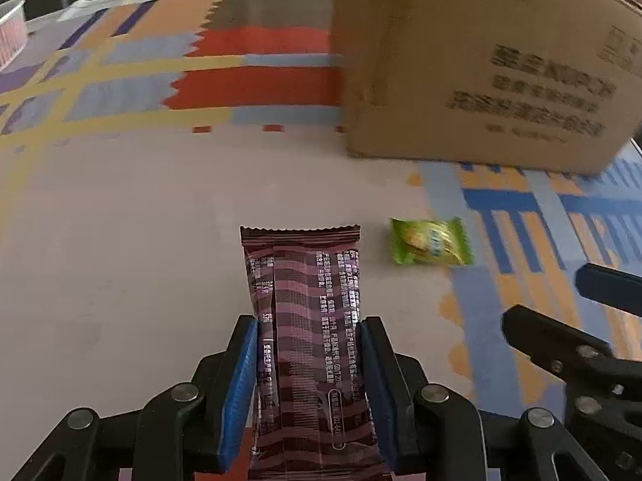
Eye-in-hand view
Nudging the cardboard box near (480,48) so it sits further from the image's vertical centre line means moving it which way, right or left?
right
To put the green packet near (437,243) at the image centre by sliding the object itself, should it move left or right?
left
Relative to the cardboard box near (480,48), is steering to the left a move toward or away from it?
away from
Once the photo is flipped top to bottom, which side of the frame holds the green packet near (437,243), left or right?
right
